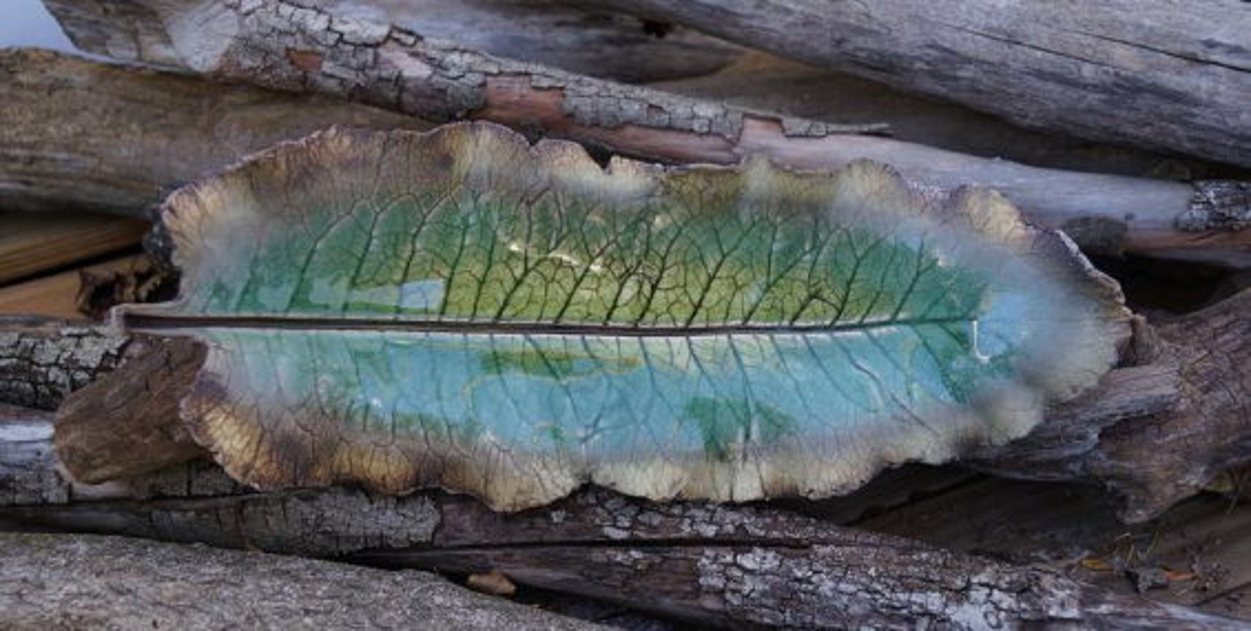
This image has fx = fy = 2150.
Ranking the spot at pixel (142,319) and the spot at pixel (27,21) by distance from the camera, which comes out farther? Answer in a sentence. The spot at pixel (27,21) is farther.
Give me the depth of the leaf-shaped platter. Tell me briefly. 80.9 cm.
How far does the spot at pixel (601,105) lie from the point of view of this shot? Tell me briefly. About 85.1 cm from the camera.
Give me the range from the camera to the spot at pixel (222,25). Tell me briefly. Roughly 85.0 cm.
Please determine how far apart the leaf-shaped platter at (614,319) and the spot at pixel (222,25) are. Tell me briefly. Roughly 19.8 cm.
I'd like to know the distance between the spot at pixel (601,105) and the spot at pixel (142,319). Tell me briefly. Best guess: 20.3 cm.
